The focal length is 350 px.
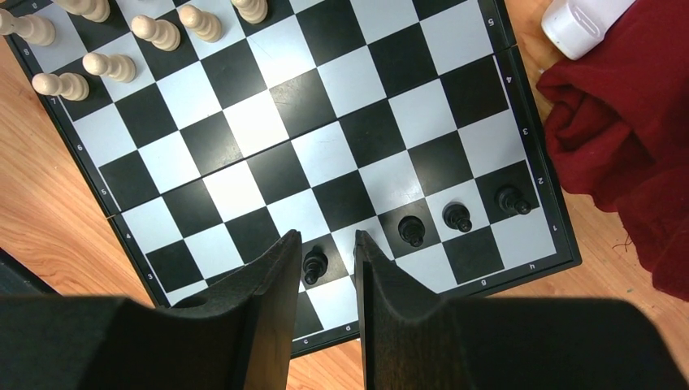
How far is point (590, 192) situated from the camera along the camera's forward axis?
217mm

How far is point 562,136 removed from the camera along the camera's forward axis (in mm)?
198

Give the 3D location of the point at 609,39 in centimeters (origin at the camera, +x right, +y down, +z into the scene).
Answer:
(14.1, -8.1, 18.2)

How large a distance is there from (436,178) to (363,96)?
66 mm

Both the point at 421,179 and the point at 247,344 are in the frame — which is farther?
the point at 421,179

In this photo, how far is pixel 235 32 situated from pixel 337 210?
0.12 m

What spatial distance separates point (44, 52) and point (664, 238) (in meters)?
0.34

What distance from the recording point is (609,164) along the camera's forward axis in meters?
0.19

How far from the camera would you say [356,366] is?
0.26 m

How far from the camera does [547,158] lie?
8.08 inches

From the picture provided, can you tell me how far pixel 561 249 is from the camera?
21.7 cm

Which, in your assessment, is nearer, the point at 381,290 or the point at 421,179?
the point at 381,290

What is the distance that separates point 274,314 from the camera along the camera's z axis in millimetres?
89

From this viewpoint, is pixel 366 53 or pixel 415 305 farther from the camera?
pixel 366 53

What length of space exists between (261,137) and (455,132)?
0.12 m

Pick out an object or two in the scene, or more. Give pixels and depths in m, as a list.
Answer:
- red garment (626, 131): 0.168 m

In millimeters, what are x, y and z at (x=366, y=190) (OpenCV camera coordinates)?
(15, -2, 217)

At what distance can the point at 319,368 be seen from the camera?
267 millimetres
